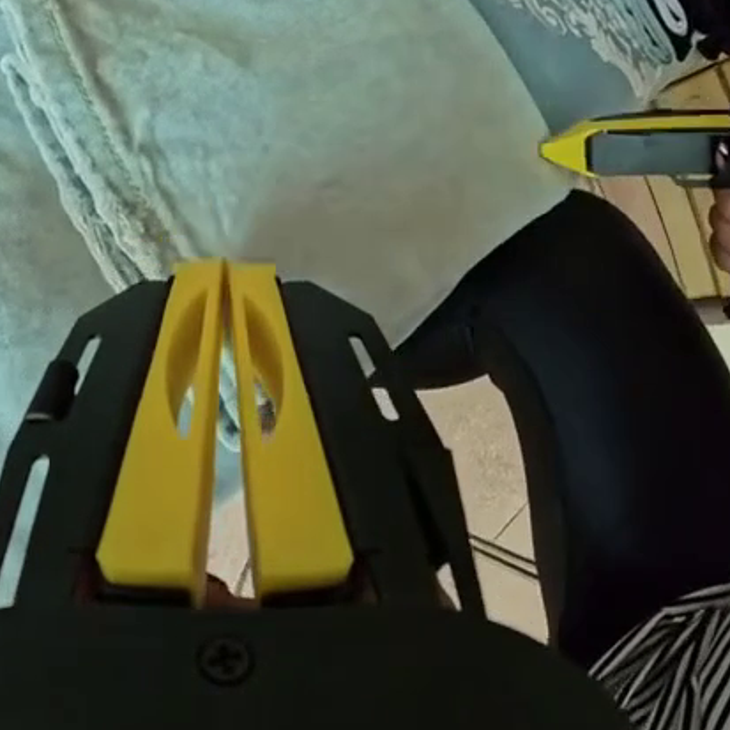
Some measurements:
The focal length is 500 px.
(1) Looking at this photo, is the surface at x=244, y=718 farther from the camera than the surface at x=333, y=218? (Y/N)
Solution: N.
(2) closest to cam between the surface at x=257, y=85 and the surface at x=121, y=66?
Solution: The surface at x=121, y=66.
(3) Which sits closer to the camera, the surface at x=499, y=126 or the surface at x=296, y=190, in this frame?
Solution: The surface at x=296, y=190.
(4) Can you tell how far the surface at x=154, y=73 is from the camera? (in cm)
Solution: ~23.3 cm.
